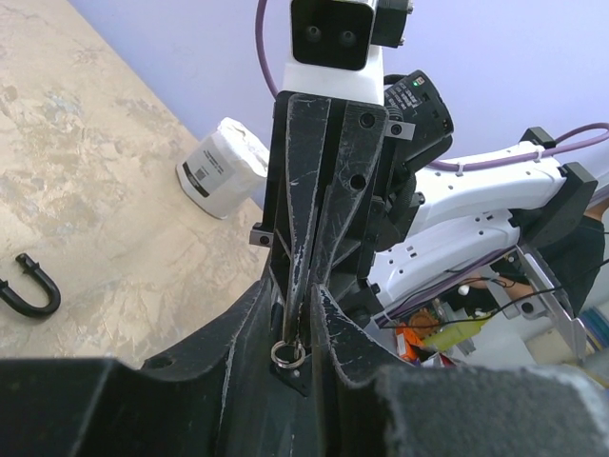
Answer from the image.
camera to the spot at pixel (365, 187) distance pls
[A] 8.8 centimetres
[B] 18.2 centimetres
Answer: B
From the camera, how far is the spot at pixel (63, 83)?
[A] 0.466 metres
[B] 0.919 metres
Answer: A
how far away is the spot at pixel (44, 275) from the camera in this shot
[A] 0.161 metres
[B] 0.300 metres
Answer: B
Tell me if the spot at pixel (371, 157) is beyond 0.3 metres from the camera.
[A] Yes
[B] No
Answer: B
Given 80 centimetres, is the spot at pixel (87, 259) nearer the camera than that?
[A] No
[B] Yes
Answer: B
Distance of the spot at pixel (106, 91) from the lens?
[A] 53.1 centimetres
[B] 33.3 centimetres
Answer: A
